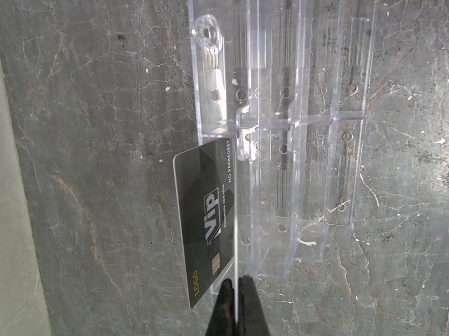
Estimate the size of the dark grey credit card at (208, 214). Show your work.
Physical size ~ 8.1 cm
Endpoints: (202, 145), (214, 279)
Size in the image = sqrt((214 - 202)**2 + (279 - 145)**2) = 135 px
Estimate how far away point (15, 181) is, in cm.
33.6
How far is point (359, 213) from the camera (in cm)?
21.5
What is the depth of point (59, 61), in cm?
25.8
